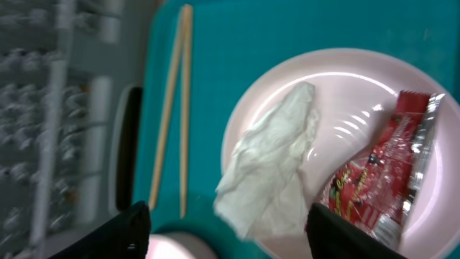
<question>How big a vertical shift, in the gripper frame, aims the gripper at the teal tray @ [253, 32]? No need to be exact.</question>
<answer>Looks like 6 cm up.</answer>
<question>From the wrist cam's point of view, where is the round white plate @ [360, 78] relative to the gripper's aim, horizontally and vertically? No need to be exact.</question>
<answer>Shift 11 cm to the right and 3 cm up.</answer>
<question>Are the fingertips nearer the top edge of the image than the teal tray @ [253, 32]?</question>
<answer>No.</answer>
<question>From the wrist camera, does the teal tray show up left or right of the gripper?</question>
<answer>Pretty sure it's right.</answer>
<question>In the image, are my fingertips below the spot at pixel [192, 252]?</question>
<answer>No.</answer>
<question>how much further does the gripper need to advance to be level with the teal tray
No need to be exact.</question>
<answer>19 cm in the pointing direction.</answer>
